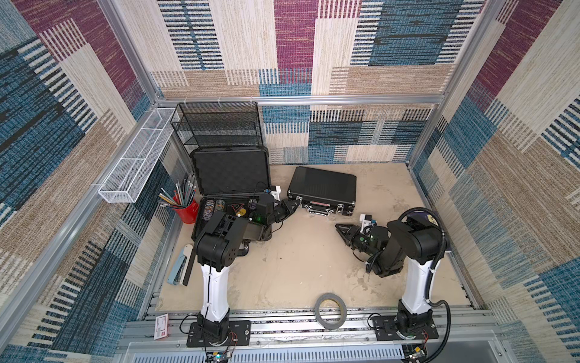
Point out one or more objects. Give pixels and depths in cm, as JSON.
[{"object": "red pencil cup", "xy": [188, 213], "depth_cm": 94.7}, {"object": "bundle of coloured pencils", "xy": [181, 197], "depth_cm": 97.7}, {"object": "white wire mesh basket", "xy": [125, 183], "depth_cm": 71.4}, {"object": "mixed colour chip stack", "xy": [207, 210], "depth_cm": 100.5}, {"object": "black red dealer card", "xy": [236, 207], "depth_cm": 104.4}, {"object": "grey tape roll", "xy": [327, 296], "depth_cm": 79.6}]
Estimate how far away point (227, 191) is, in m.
1.047
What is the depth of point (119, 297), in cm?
75.1
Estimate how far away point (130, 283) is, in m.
0.799
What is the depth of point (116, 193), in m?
0.686
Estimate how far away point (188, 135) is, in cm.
110.5
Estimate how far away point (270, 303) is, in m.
0.810
